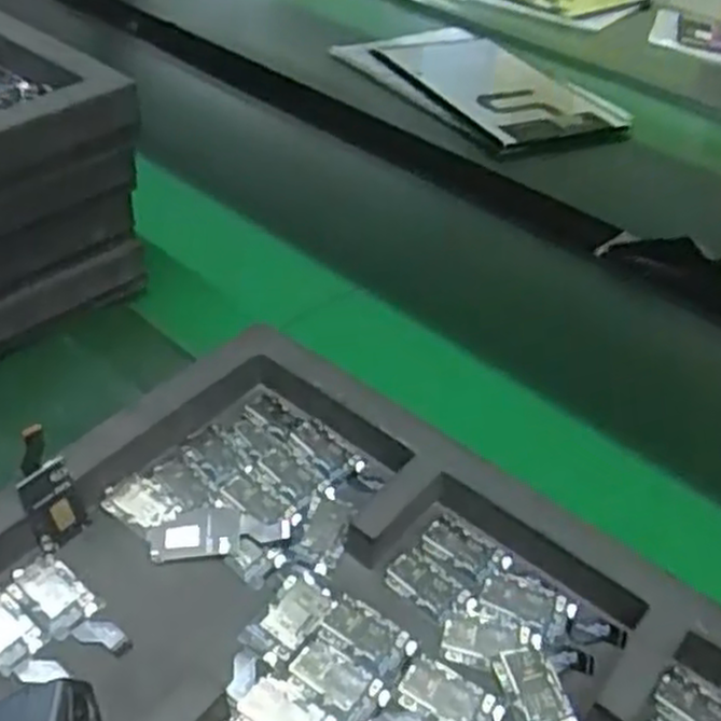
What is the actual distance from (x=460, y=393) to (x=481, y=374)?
18 mm

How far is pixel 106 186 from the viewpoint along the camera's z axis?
45.3cm

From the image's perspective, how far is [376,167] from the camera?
0.726 m

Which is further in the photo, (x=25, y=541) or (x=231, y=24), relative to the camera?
(x=231, y=24)

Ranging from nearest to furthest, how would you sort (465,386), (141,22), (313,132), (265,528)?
(265,528) < (465,386) < (313,132) < (141,22)

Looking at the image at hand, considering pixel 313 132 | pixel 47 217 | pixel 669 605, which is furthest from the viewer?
pixel 313 132

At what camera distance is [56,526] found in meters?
0.357

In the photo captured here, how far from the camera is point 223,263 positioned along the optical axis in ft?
1.821

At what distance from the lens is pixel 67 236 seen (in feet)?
1.487

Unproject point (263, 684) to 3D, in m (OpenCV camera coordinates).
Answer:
(-0.037, 0.125, 0.320)

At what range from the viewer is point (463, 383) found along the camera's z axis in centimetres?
51.1

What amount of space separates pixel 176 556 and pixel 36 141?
21.3cm

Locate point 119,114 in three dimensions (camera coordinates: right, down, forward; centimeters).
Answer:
(-12.9, -13.1, 43.4)

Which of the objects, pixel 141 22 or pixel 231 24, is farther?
pixel 231 24

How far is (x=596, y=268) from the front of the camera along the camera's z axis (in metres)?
0.620

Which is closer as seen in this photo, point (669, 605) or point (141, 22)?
point (669, 605)

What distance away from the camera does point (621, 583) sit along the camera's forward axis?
33.8cm

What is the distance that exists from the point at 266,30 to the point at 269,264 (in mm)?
706

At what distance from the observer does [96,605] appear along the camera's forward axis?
340mm

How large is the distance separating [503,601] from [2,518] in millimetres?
213

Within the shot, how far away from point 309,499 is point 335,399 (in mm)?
52

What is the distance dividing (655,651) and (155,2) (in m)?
1.024

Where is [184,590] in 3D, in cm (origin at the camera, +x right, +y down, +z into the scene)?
(-7.3, 9.6, 34.6)
